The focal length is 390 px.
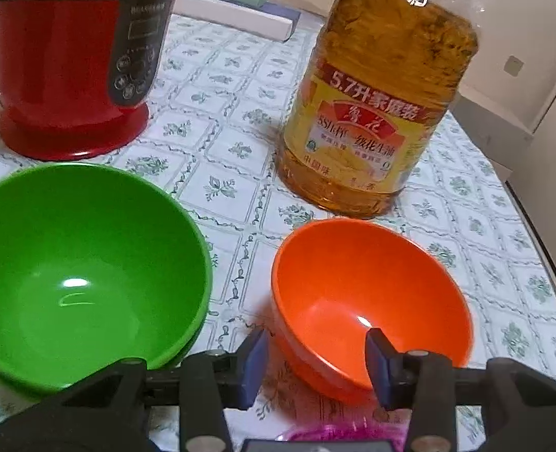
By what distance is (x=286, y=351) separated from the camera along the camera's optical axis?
239 mm

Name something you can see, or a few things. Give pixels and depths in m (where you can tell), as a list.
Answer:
- orange bowl (370,298): 0.311 m
- red rice cooker (76,40): 0.295 m
- large cooking oil bottle (380,97): 0.357 m
- pink plate (339,432)

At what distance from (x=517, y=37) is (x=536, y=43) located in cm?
11.3

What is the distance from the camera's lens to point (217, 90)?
588mm

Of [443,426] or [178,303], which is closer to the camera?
[443,426]

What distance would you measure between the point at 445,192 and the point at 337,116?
266 millimetres

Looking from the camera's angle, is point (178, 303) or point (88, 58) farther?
point (88, 58)

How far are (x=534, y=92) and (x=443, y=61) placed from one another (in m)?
1.745

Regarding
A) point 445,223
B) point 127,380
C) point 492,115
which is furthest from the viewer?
point 492,115

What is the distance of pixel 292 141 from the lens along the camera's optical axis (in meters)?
0.446

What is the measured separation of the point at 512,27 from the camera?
138.9 cm

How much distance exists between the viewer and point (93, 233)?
247mm

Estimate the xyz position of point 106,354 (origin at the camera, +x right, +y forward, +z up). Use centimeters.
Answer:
(-10.7, 21.0, -7.7)

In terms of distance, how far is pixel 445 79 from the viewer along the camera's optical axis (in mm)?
350

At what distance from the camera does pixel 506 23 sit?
138.4cm

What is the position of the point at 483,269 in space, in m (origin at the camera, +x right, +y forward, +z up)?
(0.260, 0.436, -0.053)

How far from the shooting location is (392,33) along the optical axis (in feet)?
1.057

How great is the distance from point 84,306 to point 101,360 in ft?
0.140
